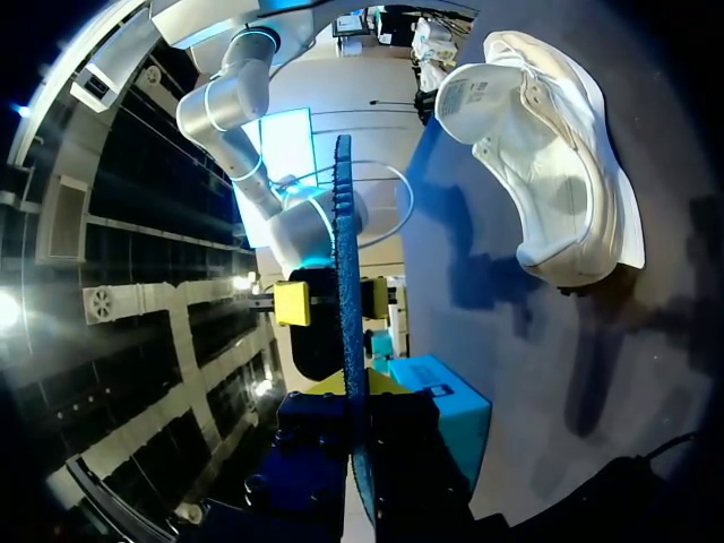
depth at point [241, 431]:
4.31 m.
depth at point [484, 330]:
0.38 m.
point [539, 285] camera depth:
0.24 m.
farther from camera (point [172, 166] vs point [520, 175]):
Point [172, 166].
